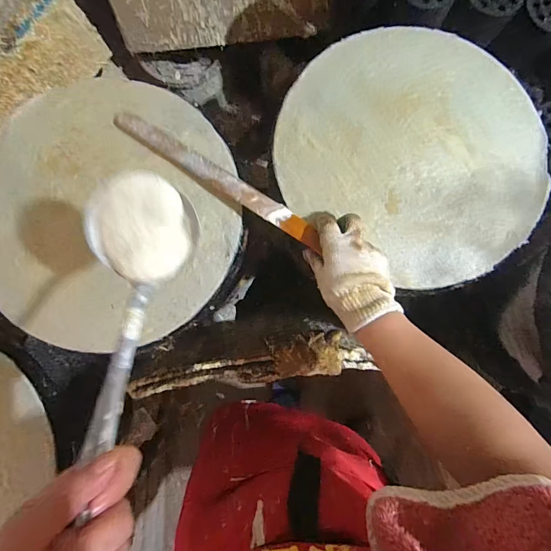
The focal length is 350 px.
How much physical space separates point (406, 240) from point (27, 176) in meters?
0.540

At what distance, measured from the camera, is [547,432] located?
2.428 feet

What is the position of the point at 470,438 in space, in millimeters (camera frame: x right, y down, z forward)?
(167, 138, 296)

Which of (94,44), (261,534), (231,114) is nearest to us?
(261,534)

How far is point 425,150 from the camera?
47.6 centimetres

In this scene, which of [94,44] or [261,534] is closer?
[261,534]

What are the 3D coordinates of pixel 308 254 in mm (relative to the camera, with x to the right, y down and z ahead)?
(47, -29, 476)

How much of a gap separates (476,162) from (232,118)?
3.194ft

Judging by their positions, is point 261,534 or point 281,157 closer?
point 261,534

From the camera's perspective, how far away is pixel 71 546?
205 millimetres

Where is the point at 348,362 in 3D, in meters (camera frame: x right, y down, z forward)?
(0.117, 0.137, 0.556)

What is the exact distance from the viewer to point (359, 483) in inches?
18.64

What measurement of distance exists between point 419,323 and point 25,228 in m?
0.815

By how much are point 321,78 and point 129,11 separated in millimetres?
707

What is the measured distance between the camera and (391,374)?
36.7 centimetres

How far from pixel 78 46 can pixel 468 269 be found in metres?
0.790

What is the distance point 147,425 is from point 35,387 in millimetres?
319

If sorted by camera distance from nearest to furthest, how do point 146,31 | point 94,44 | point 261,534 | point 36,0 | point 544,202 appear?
point 261,534 < point 544,202 < point 36,0 < point 94,44 < point 146,31

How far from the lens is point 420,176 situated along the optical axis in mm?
476

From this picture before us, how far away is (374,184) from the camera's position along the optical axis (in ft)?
1.558

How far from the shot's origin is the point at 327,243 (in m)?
0.413

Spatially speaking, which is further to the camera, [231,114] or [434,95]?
[231,114]

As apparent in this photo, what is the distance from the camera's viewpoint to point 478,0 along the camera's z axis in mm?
578
